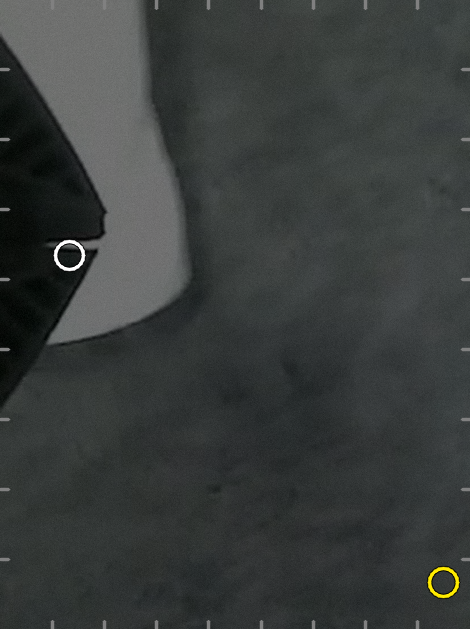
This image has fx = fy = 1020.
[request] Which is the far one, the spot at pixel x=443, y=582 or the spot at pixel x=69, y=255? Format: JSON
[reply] {"estimate": "spot at pixel x=443, y=582"}
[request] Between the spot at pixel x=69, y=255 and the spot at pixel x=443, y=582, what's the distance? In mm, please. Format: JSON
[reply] {"estimate_mm": 101}
